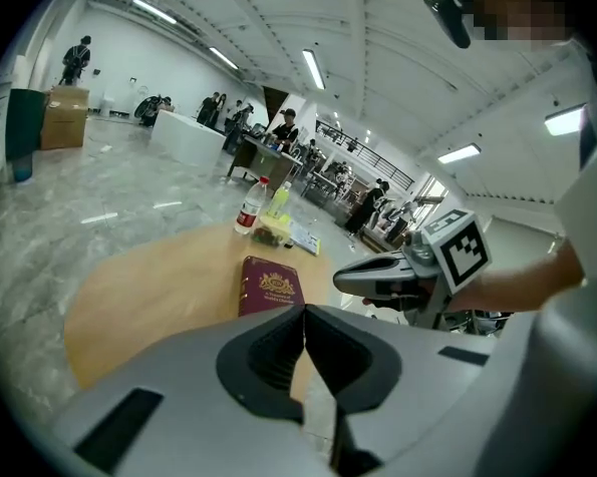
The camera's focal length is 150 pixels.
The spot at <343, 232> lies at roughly 3.5 meters from the camera.
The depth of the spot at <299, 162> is 4.1 meters.
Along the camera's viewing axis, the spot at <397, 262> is 0.2 meters out.
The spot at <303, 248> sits 0.7 meters from the camera.
